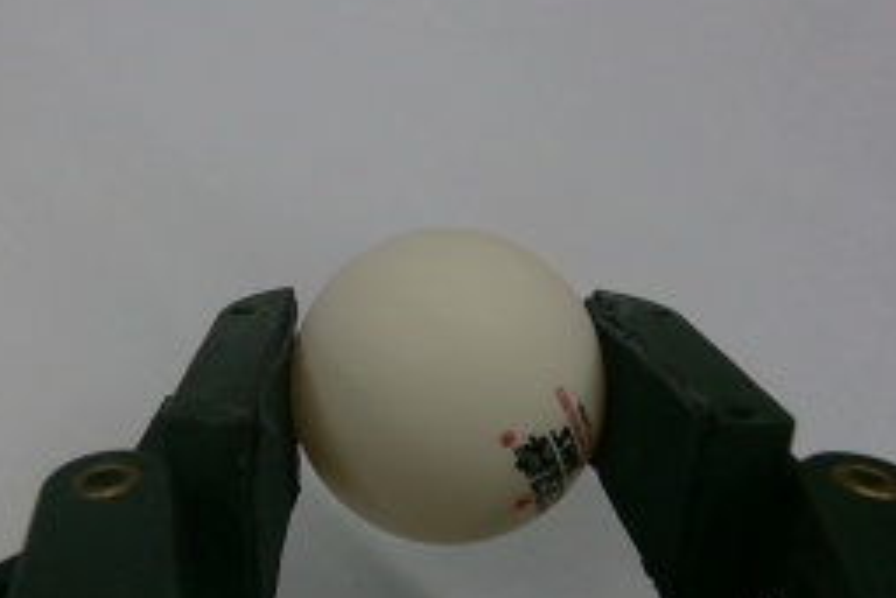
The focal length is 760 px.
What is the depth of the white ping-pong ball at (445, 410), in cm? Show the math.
True span ≈ 3.5 cm
Endpoints: (432, 539), (464, 233)
Span in pixels = √((464 - 432)² + (539 - 233)²) = 308 px
Distance from the camera = focal length × true span / span in pixels = 760 × 3.5 / 308 = 8.6 cm
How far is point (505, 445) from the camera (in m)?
0.08
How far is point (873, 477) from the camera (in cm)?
6.8
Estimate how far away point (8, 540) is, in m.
0.14
